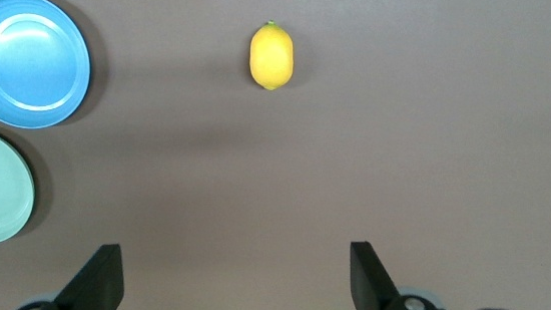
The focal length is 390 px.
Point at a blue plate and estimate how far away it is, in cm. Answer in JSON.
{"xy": [21, 50], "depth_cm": 56.6}
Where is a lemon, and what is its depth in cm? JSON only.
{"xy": [272, 47], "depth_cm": 49.5}
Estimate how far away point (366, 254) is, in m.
0.13
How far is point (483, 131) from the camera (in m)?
0.57
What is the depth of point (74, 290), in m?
0.12
